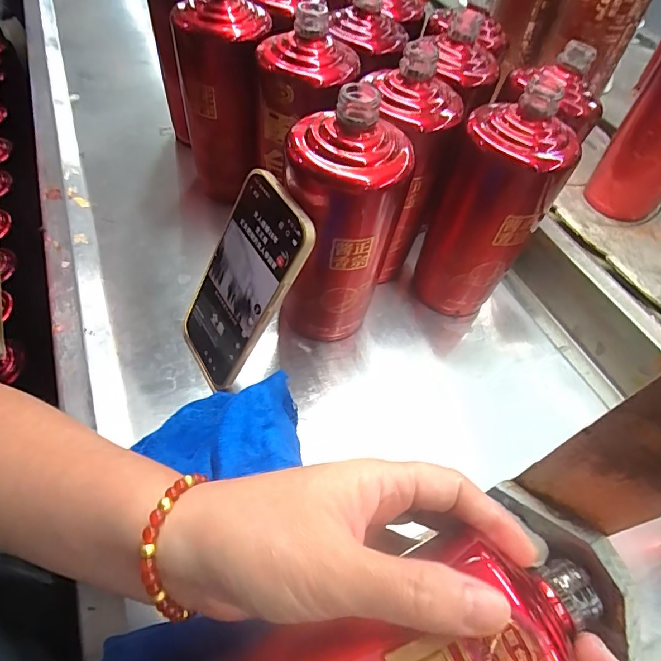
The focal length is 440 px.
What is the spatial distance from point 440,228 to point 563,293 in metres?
0.193

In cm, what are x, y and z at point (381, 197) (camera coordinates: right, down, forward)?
(3.1, -8.2, 26.9)

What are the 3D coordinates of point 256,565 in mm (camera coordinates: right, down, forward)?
(-27, 85, 159)

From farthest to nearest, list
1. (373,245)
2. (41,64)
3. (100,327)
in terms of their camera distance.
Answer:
1. (41,64)
2. (100,327)
3. (373,245)

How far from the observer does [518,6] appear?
49.7 centimetres

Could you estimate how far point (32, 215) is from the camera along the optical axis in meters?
0.751

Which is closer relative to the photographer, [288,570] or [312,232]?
[288,570]

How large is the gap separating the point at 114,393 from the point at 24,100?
942 mm

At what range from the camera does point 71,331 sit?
36.2 cm

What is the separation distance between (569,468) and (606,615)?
2.37 inches

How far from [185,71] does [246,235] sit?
200 millimetres

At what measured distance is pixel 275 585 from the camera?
15.6cm

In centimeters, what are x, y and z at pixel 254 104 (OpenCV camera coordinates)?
(-6.3, -18.6, 35.9)

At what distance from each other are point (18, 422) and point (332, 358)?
22.6 cm

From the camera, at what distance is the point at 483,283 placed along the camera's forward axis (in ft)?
1.273

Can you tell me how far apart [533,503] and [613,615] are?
0.051m

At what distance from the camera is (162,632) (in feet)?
0.735

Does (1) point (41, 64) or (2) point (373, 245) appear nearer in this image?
(2) point (373, 245)

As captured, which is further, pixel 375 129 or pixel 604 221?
pixel 604 221

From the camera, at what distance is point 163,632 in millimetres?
224

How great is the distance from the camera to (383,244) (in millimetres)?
313

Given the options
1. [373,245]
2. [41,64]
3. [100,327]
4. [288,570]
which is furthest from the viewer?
[41,64]

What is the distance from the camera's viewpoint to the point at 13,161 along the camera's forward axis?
78.5 cm
